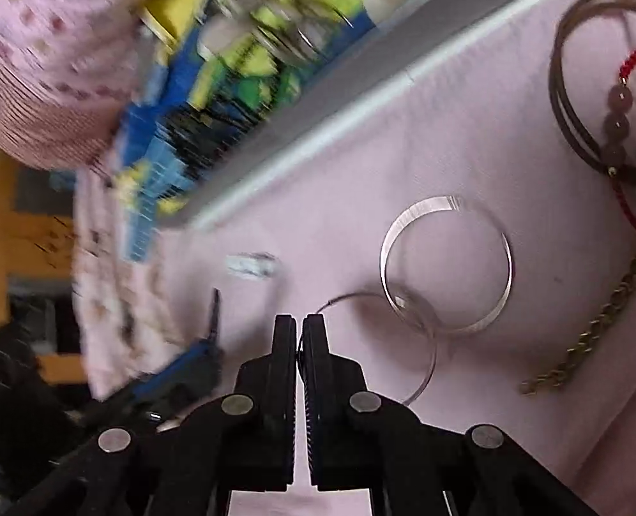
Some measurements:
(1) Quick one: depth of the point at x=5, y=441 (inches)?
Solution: 5.1 in.
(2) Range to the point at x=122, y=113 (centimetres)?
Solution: 45.7 cm.
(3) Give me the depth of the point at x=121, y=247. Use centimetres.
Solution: 45.8 cm.
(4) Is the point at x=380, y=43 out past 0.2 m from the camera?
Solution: No.
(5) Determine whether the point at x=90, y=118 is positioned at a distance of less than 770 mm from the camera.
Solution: Yes.
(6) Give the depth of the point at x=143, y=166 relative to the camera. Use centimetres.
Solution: 31.5 cm.
